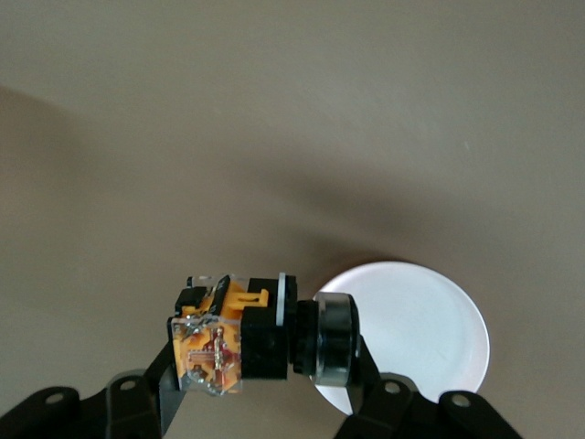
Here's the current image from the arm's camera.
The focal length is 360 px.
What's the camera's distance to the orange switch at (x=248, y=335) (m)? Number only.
0.118
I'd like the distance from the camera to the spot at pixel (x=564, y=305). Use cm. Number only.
33.2
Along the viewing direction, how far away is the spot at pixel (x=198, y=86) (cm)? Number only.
35.1
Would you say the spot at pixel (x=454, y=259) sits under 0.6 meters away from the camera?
yes
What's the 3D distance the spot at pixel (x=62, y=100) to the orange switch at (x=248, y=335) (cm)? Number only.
39.4
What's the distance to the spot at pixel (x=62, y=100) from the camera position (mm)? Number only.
382
